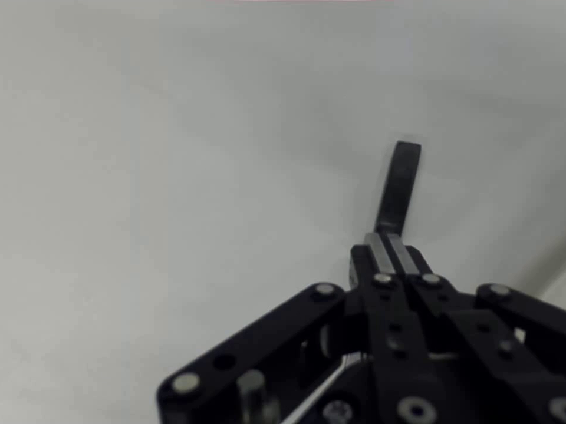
Q1. Find out if the thin knife at (400, 188) is farther than 30 centimeters from the camera
Options: Yes | No
A1. No

Q2. I'd like the distance from the camera to the point at (108, 201).
Options: 28.5 centimeters | 18.3 centimeters
A2. 18.3 centimeters

Q3. Answer this for the image: the point at (302, 123) closer to the camera than the point at (371, 319)?
Options: No | Yes
A3. No

Q4. The point at (401, 293) vs the point at (492, 148): is the first one nearer the camera?
Options: Yes | No
A4. Yes

Q5. Give an estimate of the distance between the point at (432, 21) and the thin knife at (400, 188).
Options: 6.5 centimeters | 11.0 centimeters
A5. 6.5 centimeters

Q6. What's the depth to the point at (432, 21)?
Options: 6.7 centimeters | 15.0 centimeters | 22.6 centimeters | 10.0 centimeters
A6. 15.0 centimeters

Q7. Estimate the camera's range to the point at (357, 22).
Options: 8.8 centimeters | 15.3 centimeters
A7. 15.3 centimeters

